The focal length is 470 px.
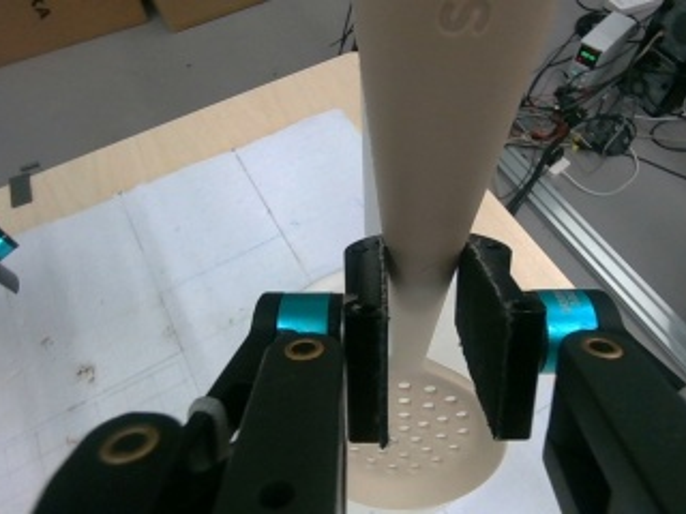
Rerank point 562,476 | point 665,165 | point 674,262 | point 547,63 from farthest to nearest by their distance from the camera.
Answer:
point 547,63 > point 665,165 > point 674,262 > point 562,476

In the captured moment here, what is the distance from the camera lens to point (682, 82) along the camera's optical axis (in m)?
1.237

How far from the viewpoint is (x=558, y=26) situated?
1.614m

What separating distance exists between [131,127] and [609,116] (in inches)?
56.73

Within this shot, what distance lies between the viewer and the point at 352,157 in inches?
20.12

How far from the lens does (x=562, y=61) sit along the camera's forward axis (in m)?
1.517

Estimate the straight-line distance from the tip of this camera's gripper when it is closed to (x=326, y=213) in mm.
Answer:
370

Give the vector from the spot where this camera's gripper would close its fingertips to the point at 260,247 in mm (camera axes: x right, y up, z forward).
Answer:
(-96, 16, 350)

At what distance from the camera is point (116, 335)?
1.399 ft

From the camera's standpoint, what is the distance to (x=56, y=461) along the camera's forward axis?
1.235ft

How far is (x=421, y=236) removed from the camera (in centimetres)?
8.8

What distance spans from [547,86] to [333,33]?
754 mm

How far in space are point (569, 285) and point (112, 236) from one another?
0.451 metres

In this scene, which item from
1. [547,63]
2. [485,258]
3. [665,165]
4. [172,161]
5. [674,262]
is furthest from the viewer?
[547,63]

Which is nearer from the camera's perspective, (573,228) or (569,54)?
(573,228)

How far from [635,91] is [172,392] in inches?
61.12

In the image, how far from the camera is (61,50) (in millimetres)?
1681

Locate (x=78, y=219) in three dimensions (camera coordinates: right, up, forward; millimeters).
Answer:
(-270, 38, 495)

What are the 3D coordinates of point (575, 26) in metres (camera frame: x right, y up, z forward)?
(0.826, 0.818, 1.588)

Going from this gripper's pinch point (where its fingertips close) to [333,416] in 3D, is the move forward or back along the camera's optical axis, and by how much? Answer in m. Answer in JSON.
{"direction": "back", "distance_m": 0.058}

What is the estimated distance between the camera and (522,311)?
0.239 feet

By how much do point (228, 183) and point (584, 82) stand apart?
51.19 inches

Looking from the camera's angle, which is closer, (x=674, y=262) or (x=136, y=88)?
(x=674, y=262)

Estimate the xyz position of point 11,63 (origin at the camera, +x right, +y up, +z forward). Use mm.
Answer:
(-1121, 660, 1654)

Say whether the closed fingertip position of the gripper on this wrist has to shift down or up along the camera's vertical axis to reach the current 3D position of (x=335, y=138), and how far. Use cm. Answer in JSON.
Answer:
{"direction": "up", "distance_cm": 14.0}

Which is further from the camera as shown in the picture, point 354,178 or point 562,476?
point 354,178

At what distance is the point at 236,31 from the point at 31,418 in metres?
1.584
